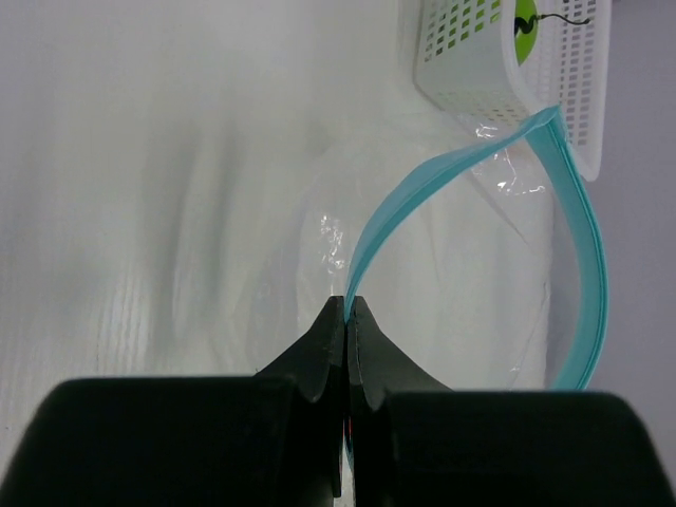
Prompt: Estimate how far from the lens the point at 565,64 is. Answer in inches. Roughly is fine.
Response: 19 inches.

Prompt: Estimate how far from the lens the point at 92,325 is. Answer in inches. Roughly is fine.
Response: 7 inches.

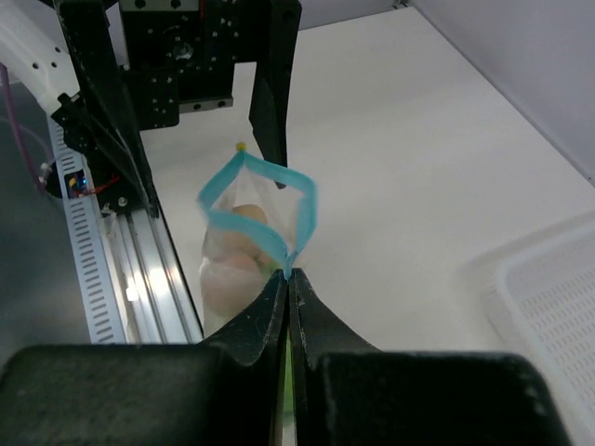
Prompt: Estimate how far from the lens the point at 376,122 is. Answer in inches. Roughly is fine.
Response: 27 inches.

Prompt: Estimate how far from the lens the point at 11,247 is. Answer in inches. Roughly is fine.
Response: 20 inches.

